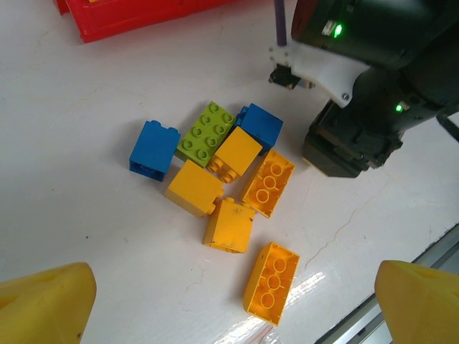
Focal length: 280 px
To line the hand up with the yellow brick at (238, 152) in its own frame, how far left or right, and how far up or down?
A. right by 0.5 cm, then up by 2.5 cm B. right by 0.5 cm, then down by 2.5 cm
B

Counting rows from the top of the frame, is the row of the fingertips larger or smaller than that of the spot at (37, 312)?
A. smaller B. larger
A

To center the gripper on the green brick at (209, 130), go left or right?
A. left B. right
A

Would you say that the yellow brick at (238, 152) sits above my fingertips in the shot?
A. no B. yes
B

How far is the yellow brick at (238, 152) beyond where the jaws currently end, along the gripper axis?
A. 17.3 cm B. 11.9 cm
A

